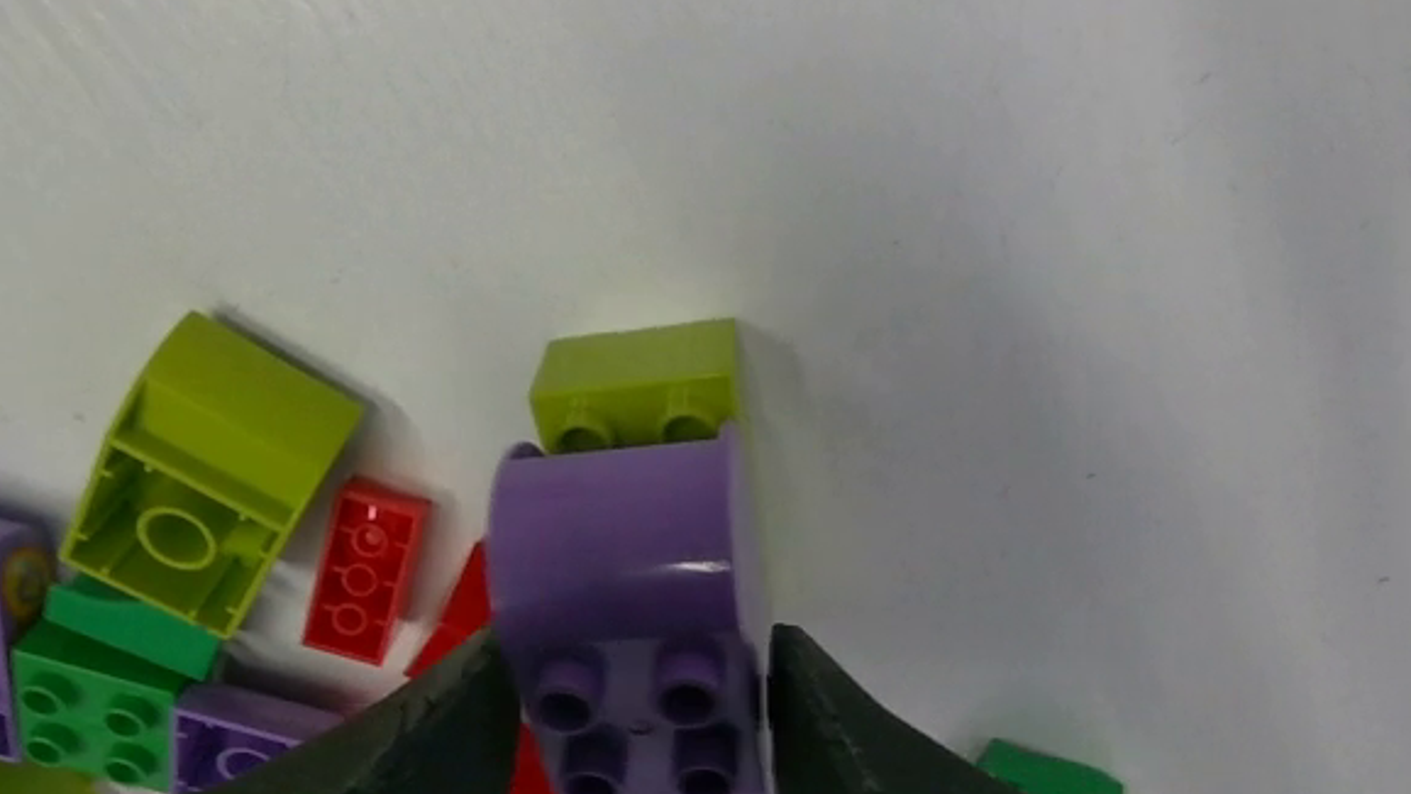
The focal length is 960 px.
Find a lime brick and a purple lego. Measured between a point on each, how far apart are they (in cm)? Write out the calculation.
Lime brick: at (225, 440), depth ≈ 15.3 cm
Purple lego: at (621, 550), depth ≈ 12.0 cm
Gap across the image ≈ 6.7 cm
Depth gap = 15.3 - 12.0 = 3.3 cm
Total distance = √(gap across the image² + depth gap²) = √(6.7² + 3.3²) = 7.5 cm
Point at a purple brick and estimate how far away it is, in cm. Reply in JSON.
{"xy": [230, 729], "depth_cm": 19.6}
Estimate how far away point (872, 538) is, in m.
0.179
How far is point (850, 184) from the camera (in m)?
0.141
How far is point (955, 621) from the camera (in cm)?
19.0
